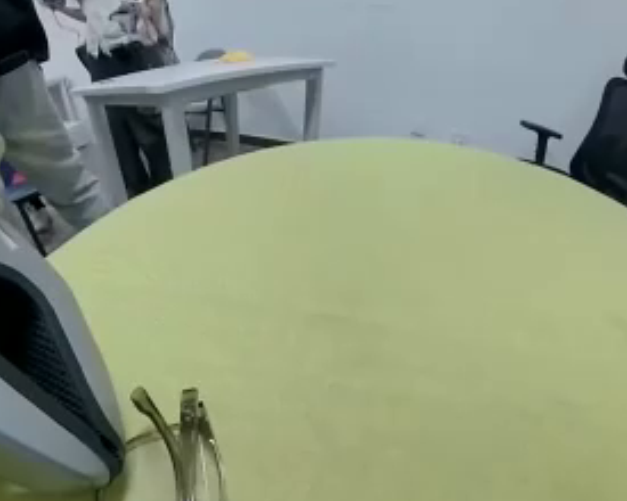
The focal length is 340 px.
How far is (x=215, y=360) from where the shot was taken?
0.538 ft

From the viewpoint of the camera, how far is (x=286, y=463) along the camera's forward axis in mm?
123

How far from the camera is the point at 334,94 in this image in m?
2.570

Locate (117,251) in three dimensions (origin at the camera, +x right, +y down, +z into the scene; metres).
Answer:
(-0.152, -0.006, 0.246)

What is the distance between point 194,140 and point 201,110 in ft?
1.172

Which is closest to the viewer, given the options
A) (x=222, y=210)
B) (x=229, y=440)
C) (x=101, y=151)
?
(x=229, y=440)

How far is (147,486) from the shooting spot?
0.103 meters

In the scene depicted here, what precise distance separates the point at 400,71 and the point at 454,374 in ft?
8.166

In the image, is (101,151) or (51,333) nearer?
(51,333)

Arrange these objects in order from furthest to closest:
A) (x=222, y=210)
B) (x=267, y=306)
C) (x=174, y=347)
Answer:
(x=222, y=210) > (x=267, y=306) > (x=174, y=347)

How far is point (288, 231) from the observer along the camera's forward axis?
11.30 inches

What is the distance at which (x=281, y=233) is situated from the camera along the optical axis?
0.928 ft

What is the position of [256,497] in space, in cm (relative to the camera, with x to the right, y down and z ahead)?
(-1.7, 9.3, 10.8)

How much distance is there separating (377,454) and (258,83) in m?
1.329

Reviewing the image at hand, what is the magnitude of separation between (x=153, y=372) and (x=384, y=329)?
0.429 feet

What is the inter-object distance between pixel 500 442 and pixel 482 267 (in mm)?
153

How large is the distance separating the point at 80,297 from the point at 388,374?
0.658ft

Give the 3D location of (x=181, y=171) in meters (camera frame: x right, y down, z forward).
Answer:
(-0.423, -0.280, 1.126)

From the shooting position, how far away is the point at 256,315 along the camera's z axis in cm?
19.7

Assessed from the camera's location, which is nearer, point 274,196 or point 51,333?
point 51,333

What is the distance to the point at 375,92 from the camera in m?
2.433

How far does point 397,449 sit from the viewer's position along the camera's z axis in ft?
0.448

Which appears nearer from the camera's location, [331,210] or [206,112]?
[331,210]
